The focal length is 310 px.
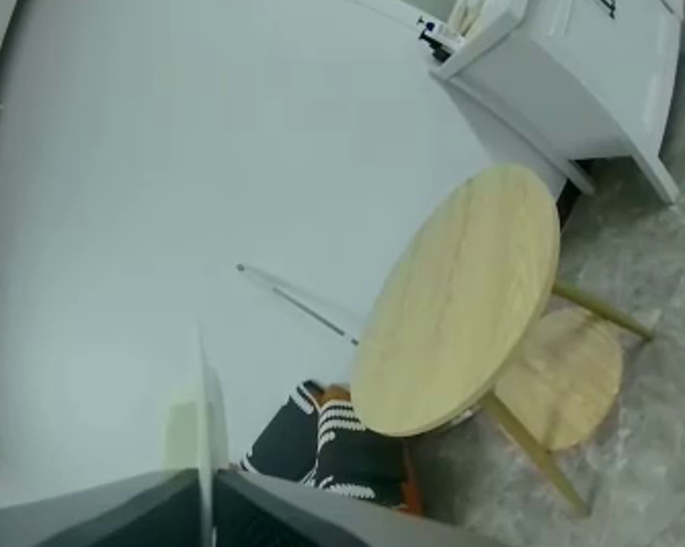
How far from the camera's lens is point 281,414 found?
53.14 inches

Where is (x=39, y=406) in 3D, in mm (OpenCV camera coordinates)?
(-1940, 864, 1256)

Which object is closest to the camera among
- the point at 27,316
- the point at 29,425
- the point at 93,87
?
the point at 93,87

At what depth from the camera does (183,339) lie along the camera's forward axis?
49.87 inches

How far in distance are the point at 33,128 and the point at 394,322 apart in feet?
5.821

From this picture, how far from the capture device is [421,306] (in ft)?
2.215

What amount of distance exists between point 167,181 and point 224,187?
249 millimetres

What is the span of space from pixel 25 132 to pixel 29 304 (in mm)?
962

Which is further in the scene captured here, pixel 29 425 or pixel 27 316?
pixel 29 425

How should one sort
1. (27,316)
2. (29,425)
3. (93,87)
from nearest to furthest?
1. (93,87)
2. (27,316)
3. (29,425)

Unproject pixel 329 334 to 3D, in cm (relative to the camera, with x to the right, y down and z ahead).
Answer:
(-5.0, 25.9, 133.1)

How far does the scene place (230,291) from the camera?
1.246 m

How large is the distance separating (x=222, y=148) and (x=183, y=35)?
0.510 m

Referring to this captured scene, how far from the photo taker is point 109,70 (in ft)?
3.213

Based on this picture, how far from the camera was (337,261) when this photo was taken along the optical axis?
1.267m

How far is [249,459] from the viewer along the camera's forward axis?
1.394 meters

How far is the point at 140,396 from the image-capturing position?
1309 mm

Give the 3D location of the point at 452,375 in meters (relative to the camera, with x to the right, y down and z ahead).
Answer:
(0.166, 0.143, 0.461)

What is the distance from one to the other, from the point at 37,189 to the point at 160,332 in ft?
3.245

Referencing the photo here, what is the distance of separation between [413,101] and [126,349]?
167.7cm

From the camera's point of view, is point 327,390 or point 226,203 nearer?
point 226,203

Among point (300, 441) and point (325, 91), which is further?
point (300, 441)

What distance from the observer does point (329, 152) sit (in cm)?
117.7
